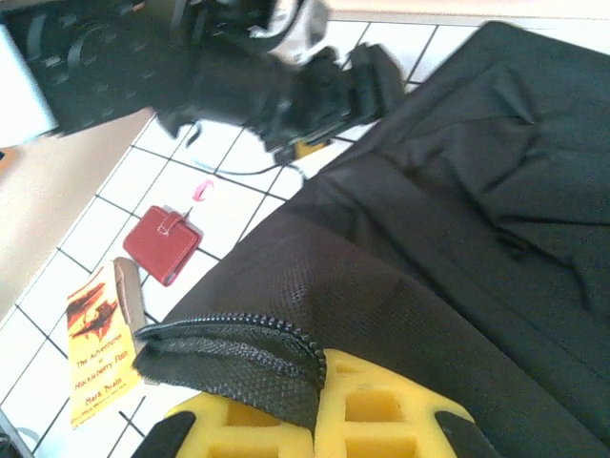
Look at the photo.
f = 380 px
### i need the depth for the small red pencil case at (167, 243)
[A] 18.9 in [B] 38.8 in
A

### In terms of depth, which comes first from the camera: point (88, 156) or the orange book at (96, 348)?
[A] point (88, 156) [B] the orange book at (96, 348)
B

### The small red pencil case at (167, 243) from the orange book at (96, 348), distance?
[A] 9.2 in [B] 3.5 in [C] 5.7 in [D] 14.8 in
C

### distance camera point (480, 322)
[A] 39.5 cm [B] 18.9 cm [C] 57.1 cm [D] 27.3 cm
D

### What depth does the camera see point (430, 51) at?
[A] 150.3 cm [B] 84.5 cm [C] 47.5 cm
C

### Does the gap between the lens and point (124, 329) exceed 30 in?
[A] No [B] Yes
A

